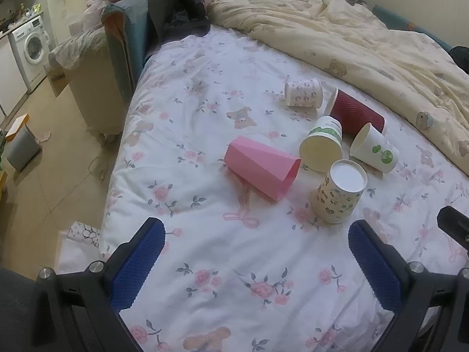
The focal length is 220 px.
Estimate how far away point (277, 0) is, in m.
1.102
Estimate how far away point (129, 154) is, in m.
0.304
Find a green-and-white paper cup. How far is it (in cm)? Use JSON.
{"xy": [321, 144], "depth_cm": 31.8}
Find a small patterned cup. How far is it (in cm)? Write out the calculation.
Position in the image: (304, 93)
Opposite edges: (284, 93), (323, 93)
Span in the image = 323 - 284 = 39 px
Real span: about 8.4 cm
Distance = focal length * real span / span in the image = 220 * 8.4 / 39 = 47.4 cm
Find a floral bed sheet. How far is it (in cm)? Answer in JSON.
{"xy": [220, 285], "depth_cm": 21.2}
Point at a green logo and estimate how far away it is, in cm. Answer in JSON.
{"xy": [374, 148], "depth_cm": 33.3}
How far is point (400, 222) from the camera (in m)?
0.291
